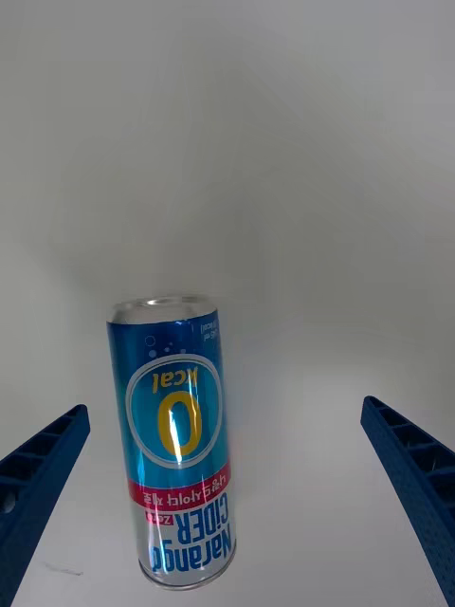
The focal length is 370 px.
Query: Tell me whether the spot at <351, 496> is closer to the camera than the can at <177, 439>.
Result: no
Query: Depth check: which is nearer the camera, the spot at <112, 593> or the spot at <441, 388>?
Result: the spot at <441, 388>
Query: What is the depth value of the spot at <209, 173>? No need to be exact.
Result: about 191 millimetres
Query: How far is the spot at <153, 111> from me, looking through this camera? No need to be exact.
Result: about 192 millimetres
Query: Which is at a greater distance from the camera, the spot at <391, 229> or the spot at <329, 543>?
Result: the spot at <329, 543>
